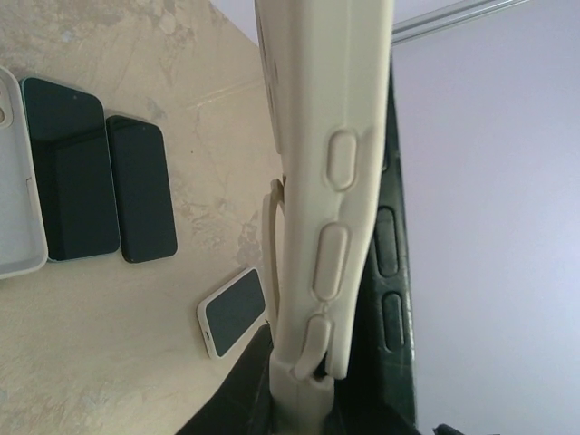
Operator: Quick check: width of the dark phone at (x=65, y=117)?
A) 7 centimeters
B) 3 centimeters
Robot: A
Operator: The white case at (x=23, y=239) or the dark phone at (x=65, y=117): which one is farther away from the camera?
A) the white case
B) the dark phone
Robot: B
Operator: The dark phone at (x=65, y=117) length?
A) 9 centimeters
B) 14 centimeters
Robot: B
